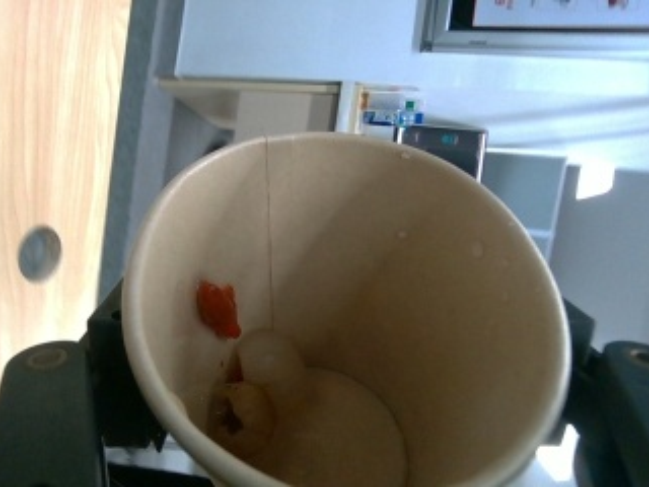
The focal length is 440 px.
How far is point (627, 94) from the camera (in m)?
1.235
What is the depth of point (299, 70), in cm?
146.2
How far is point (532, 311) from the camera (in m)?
0.076
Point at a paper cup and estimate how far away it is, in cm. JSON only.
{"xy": [376, 258], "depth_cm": 11.8}
